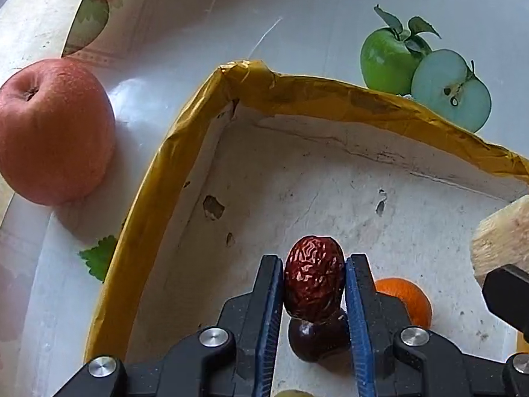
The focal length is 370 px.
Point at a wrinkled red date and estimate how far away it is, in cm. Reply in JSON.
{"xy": [316, 260], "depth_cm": 11.7}
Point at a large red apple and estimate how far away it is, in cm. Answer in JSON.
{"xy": [51, 116], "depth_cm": 12.9}
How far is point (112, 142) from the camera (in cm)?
16.9
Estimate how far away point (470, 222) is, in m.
0.194
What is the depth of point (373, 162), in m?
0.197
